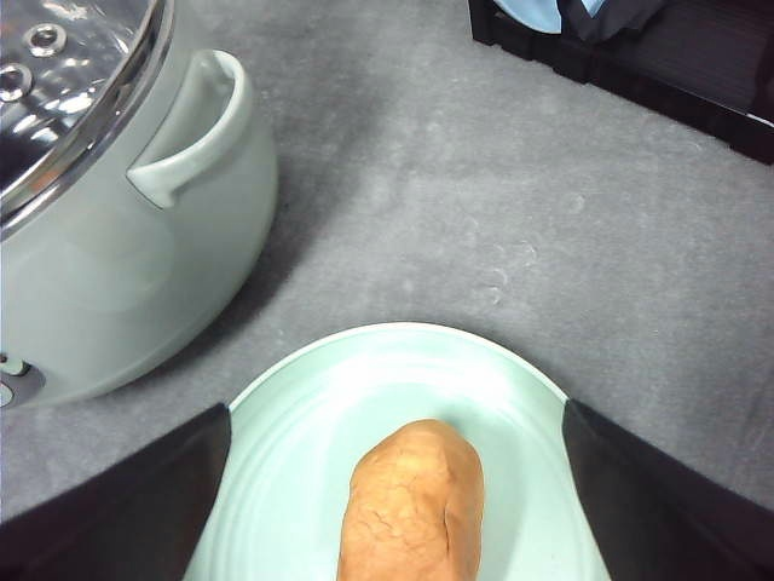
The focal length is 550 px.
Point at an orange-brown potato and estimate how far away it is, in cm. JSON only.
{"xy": [414, 501], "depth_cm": 19.9}
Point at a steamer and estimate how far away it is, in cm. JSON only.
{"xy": [110, 268], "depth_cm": 23.5}
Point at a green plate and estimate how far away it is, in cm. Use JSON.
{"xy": [304, 424], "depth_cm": 27.6}
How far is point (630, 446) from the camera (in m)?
0.103
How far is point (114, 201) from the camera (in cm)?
22.3
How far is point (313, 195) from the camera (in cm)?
35.8
